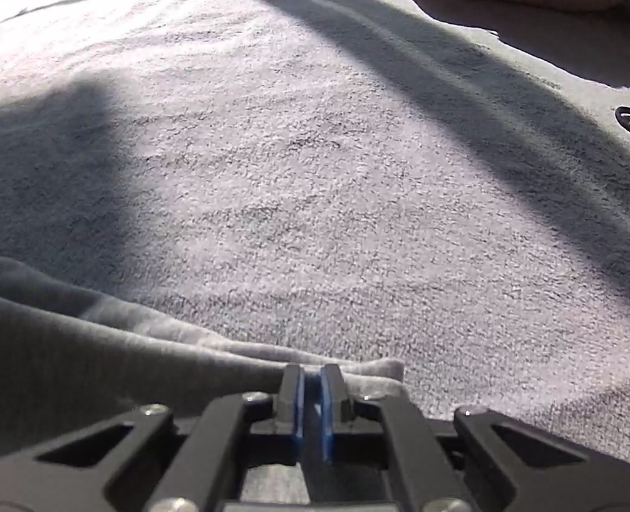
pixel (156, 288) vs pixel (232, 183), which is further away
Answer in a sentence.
Pixel (232, 183) is further away.
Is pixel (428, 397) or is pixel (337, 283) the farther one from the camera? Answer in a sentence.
Pixel (337, 283) is farther.
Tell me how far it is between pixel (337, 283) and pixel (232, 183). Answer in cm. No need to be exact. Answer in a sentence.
It's about 9 centimeters.
